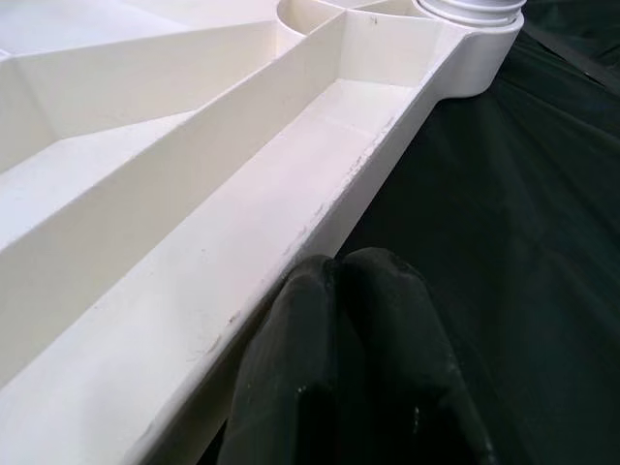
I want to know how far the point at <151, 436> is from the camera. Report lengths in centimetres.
6.3
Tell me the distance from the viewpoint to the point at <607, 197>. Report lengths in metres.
0.201
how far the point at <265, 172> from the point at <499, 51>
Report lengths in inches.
6.6
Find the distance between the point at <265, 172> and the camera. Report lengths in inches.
6.9
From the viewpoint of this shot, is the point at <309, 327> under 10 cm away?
Yep
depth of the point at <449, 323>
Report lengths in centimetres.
6.5
